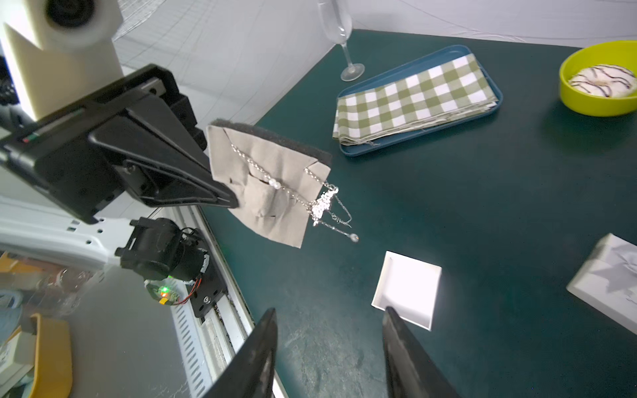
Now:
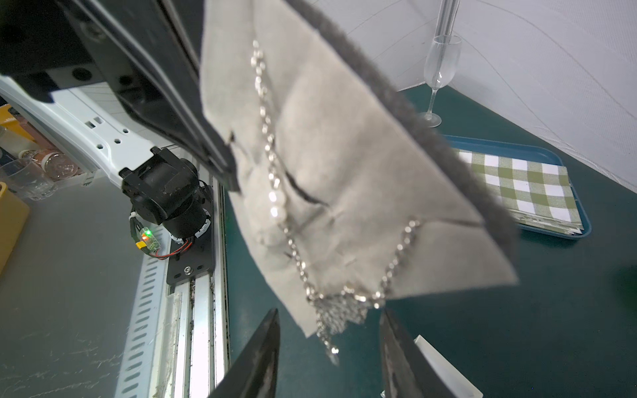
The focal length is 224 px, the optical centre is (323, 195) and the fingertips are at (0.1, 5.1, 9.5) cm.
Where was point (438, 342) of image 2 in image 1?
[404, 245]
